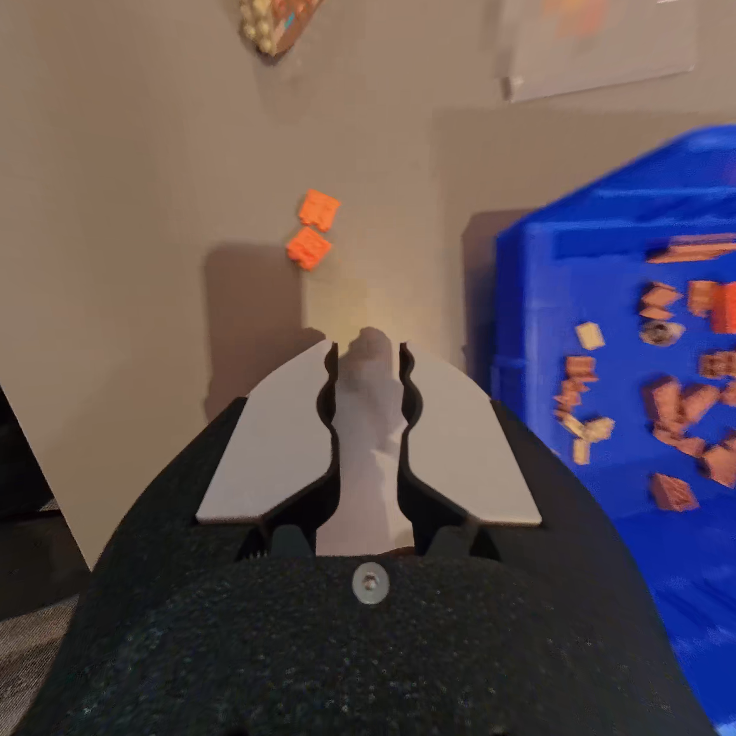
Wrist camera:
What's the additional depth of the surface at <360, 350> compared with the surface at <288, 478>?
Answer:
Around 0.110 m
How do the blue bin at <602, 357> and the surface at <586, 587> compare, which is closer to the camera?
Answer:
The surface at <586, 587>
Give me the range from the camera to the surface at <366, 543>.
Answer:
Around 0.197 m
